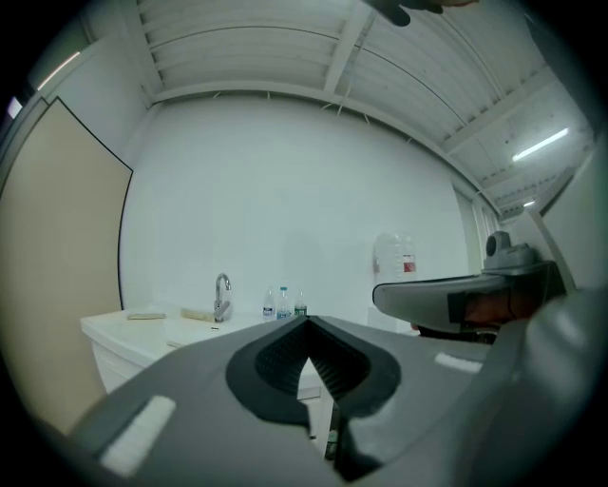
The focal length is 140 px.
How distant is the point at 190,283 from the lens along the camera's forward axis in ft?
2.327

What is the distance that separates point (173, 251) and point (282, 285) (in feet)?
2.395

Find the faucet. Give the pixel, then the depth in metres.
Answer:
(219,312), 0.636 metres

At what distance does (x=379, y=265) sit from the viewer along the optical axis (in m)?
0.869

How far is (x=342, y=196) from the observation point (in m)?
1.014

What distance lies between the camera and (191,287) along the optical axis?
2.320 ft

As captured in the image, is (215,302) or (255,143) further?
(255,143)

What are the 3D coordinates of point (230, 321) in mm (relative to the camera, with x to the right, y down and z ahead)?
(-418, 430, 689)

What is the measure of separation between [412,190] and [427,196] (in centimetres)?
28.3

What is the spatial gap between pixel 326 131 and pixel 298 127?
0.255 m

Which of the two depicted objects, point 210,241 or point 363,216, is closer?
point 210,241

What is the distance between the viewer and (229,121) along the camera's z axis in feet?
3.050

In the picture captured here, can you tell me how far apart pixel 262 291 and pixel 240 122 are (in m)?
1.367

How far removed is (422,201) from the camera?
123.8 cm

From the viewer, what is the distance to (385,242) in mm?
848

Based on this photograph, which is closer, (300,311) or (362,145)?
(300,311)

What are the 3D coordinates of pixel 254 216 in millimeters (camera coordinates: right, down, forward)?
(-321, -172, 857)

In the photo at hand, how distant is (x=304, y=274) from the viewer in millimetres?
865
